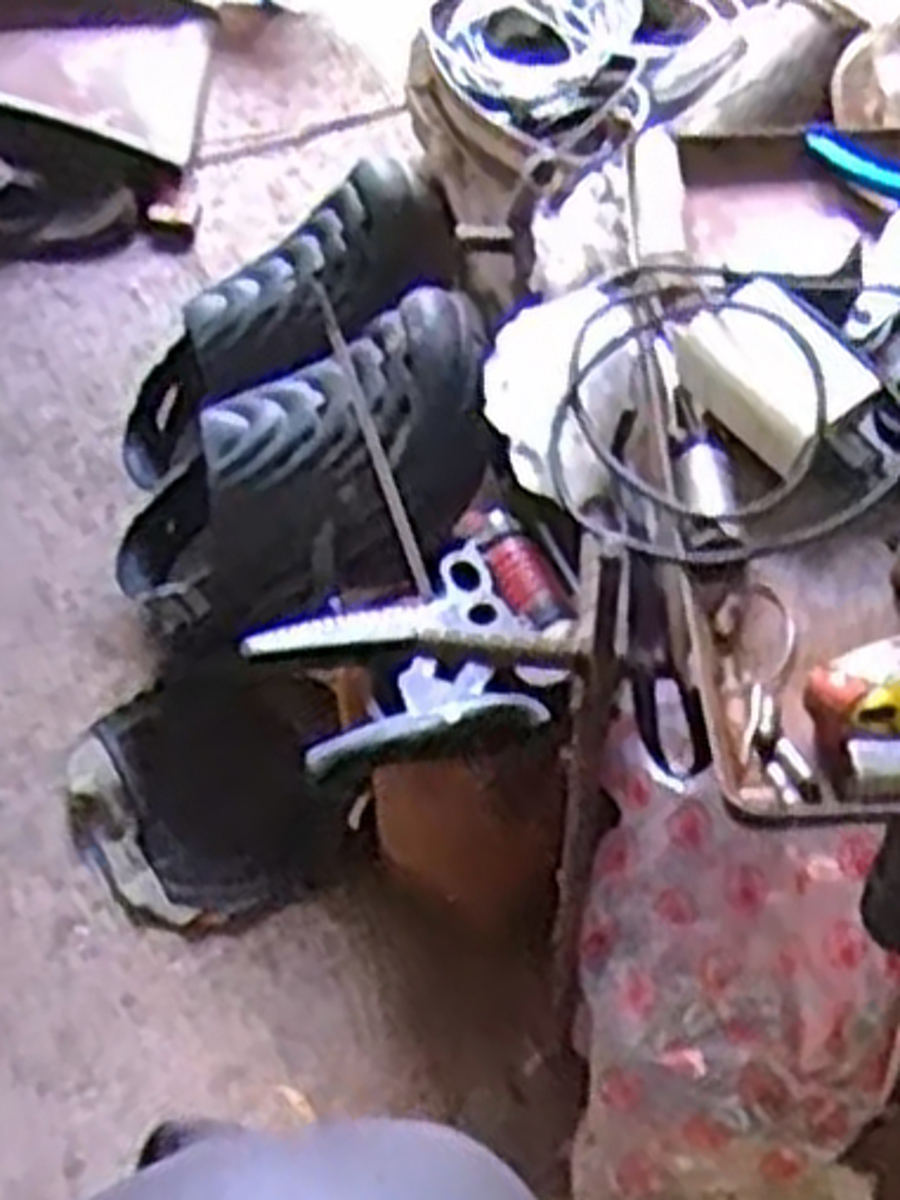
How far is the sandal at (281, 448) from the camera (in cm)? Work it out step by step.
Opposite edges: (116, 579), (480, 373)
Real size ≈ 21.9 cm
Size in the image = √((480 − 116)² + (579 − 373)²) = 418 px
Focal length ≈ 1670 px
Distance from the camera = focal length × real size / size in the image = 1670 × 21.9 / 418 = 87.5 cm
